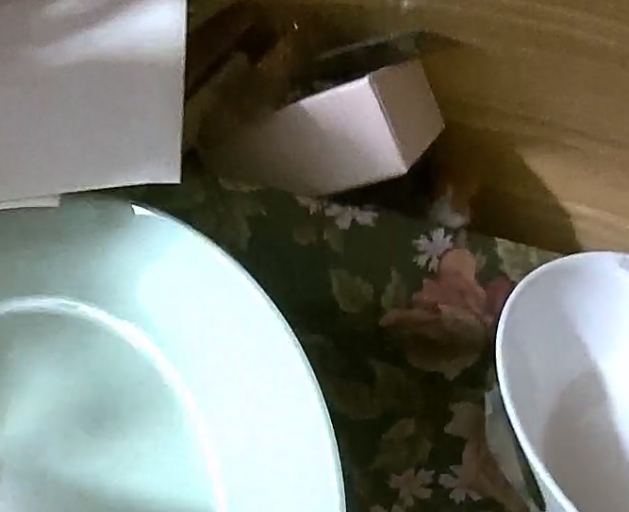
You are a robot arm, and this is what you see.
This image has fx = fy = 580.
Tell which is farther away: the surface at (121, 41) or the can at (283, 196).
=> I don't see any can in this image.
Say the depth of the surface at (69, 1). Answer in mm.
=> It's about 249 mm away.
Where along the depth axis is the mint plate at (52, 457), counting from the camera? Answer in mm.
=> About 139 mm.
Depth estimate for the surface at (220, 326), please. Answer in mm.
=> The surface at (220, 326) sits about 136 mm away.
